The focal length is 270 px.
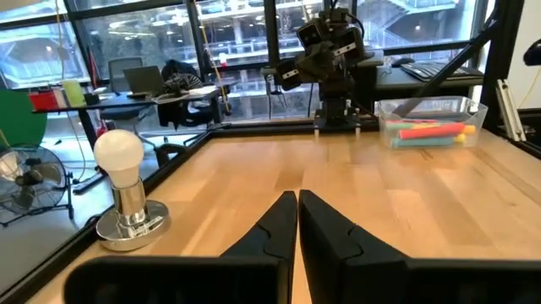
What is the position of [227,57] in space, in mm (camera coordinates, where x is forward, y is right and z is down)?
(3150, -524, -1128)

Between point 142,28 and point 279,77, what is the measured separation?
3.273 m

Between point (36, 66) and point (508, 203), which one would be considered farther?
point (36, 66)

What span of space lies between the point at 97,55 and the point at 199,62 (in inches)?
50.42

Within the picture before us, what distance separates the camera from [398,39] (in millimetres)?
3001

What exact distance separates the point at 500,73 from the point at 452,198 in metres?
0.444

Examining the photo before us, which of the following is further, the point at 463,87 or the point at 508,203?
the point at 463,87

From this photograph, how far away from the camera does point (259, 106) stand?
3049mm

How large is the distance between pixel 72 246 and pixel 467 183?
24.75 inches

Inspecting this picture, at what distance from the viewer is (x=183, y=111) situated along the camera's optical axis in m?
2.893

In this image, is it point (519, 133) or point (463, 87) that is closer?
point (519, 133)

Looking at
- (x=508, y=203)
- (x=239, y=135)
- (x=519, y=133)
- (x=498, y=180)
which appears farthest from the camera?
(x=239, y=135)

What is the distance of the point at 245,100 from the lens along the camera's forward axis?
10.049 ft

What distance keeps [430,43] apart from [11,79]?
5.110 metres

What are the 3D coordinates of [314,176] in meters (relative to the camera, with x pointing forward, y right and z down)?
(0.552, 0.084, 0.043)

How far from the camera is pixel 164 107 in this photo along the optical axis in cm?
292.1

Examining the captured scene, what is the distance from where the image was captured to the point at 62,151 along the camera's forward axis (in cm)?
333.2

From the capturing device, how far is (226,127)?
2.887 ft

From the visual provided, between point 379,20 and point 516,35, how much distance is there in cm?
265.6

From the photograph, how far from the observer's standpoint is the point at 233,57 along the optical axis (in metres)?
3.148

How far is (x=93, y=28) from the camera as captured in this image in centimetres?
321.5

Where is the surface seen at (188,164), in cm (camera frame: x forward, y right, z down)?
(67.8, -20.9, 2.4)

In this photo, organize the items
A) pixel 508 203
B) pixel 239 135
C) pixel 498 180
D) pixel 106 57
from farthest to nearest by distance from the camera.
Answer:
pixel 106 57, pixel 239 135, pixel 498 180, pixel 508 203
